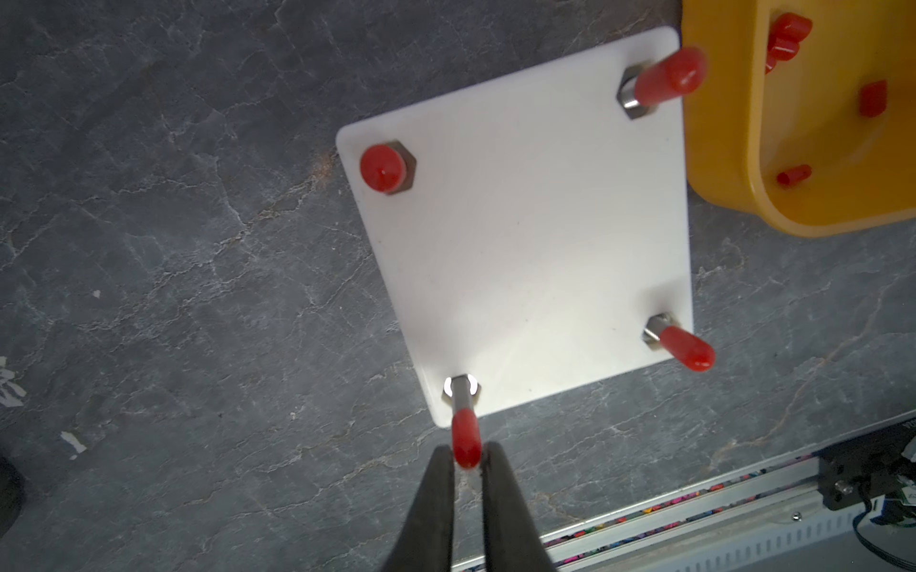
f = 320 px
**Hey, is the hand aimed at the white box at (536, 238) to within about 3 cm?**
No

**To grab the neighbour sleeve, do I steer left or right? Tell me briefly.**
Confirmed: left.

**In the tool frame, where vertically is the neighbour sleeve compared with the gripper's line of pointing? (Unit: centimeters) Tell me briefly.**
Go 7.6 cm up.

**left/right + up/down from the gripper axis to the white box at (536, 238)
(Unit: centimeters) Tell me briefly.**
Move 2.5 cm right and 5.2 cm up.

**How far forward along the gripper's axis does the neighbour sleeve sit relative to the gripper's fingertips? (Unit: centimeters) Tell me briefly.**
Approx. 2.1 cm.

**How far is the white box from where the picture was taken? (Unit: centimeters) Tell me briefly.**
Around 10.7 cm.

